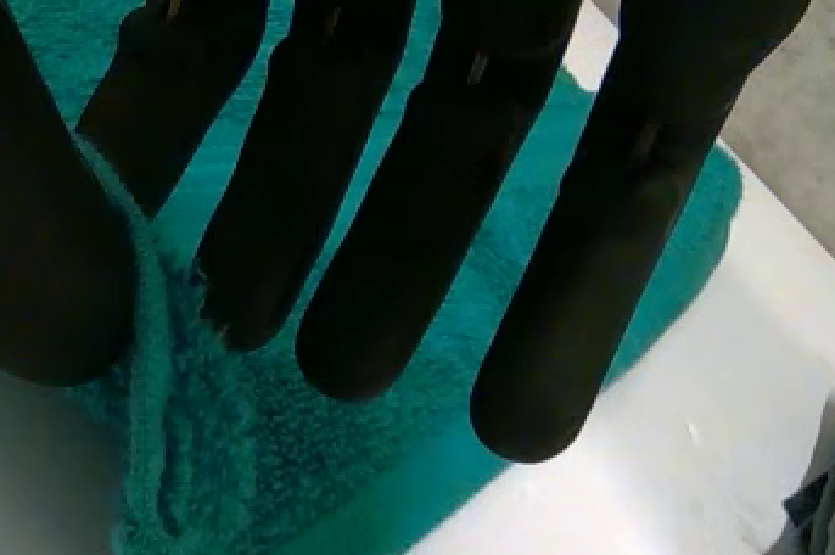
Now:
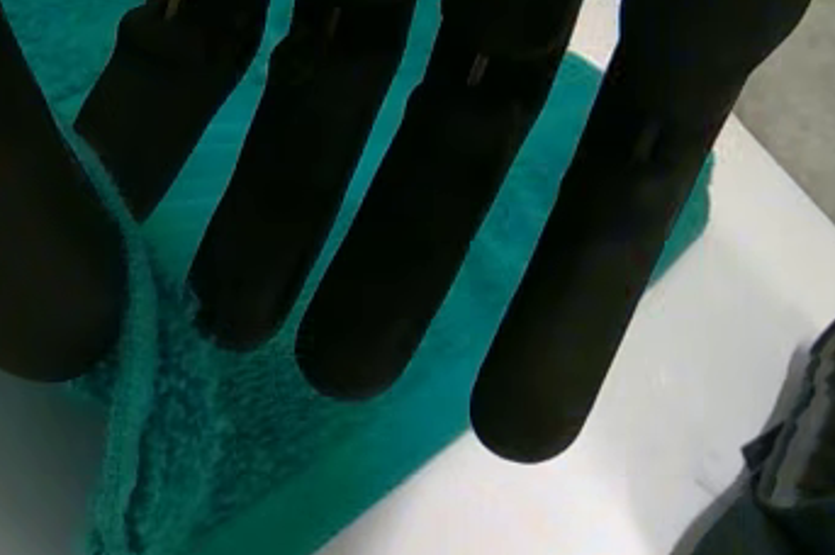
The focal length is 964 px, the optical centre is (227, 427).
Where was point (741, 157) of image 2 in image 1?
[755, 205]
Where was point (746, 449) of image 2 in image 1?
[788, 503]
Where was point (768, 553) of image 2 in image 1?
out of view
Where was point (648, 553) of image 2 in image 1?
out of view
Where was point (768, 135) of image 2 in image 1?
[781, 185]
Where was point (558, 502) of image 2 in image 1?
out of view
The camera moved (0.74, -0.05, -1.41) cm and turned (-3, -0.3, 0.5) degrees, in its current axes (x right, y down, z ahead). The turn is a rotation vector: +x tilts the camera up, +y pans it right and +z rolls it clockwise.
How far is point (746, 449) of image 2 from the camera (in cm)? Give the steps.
In image 1: (788, 503)
Lens distortion: small
Without the rotation = (788, 503) rotated by (3, 0.3, -0.5) degrees = (794, 448)
Shift in x = 794 − 746 = 48 px
Pixels from centre = 794 − 227 = 567 px
Depth = (focal length × move right − pixels from centre × move ahead) / shift = (964 × 0.74 − 567 × (-1.41)) / 48 = (713.36 − (-799.47)) / 48 = 1512.83 / 48 = 31.5 cm
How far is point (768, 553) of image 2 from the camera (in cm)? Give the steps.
In image 1: out of view, so can't triangulate
Estimated depth ≈ 23.5 cm
